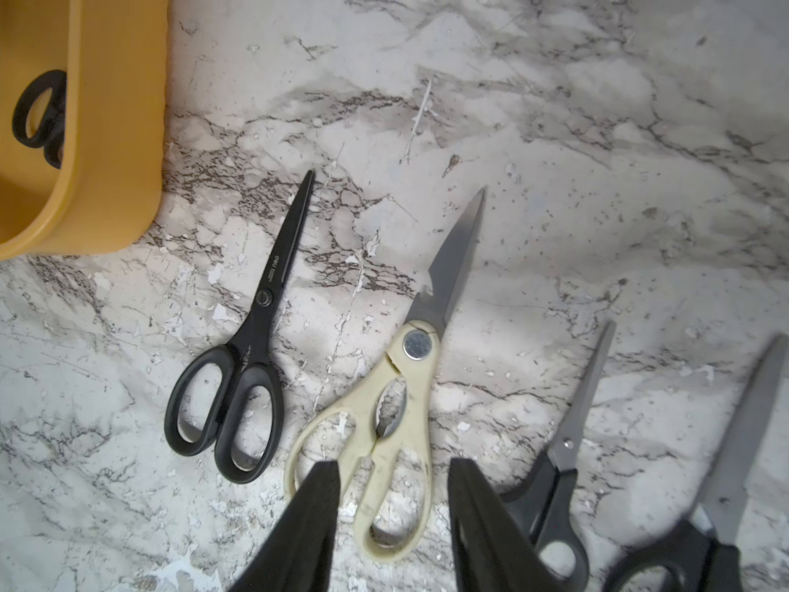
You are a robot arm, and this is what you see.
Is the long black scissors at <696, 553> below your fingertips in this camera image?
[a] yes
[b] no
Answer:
[a]
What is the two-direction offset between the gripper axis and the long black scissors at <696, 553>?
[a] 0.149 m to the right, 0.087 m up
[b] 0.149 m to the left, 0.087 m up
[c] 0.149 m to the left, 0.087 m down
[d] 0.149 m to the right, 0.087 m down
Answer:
[d]
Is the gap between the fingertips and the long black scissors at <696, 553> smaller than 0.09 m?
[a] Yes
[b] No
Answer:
[b]
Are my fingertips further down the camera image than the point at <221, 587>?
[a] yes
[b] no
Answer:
[b]
